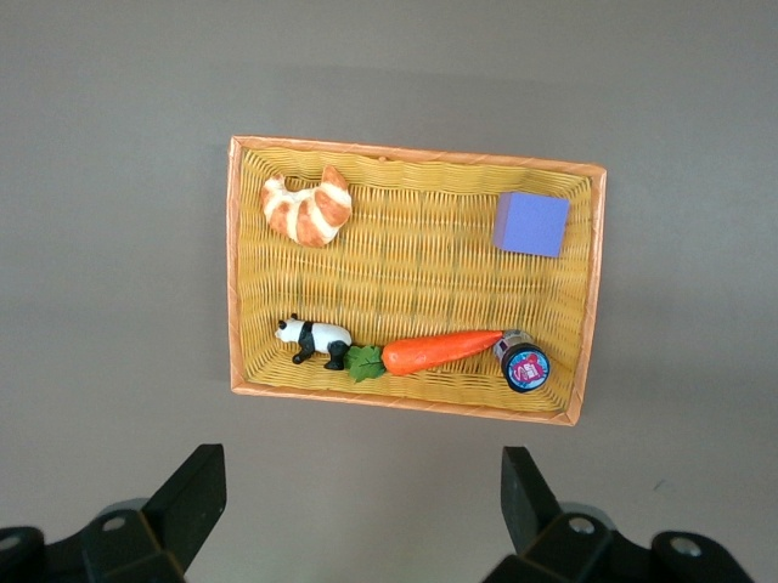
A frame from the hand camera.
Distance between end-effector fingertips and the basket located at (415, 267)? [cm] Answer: Measured at the fingertips, my distance to the basket located at (415, 267) is 41.3 cm.
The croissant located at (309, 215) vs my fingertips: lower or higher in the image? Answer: The croissant located at (309, 215) is higher in the image.
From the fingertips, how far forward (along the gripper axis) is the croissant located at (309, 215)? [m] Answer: The croissant located at (309, 215) lies ahead of the gripper tips, along the gripper axis, by 0.361 m.
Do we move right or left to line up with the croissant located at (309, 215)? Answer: With the gripper as reference, the croissant located at (309, 215) sits to the left.
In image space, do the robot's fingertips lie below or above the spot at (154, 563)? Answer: In the shot, the robot's fingertips are above the spot at (154, 563).
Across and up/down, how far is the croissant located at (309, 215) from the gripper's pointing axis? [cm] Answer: The in-plane displacement from the gripper axis to the croissant located at (309, 215) amounts to 8.1 cm left and 12.0 cm up.
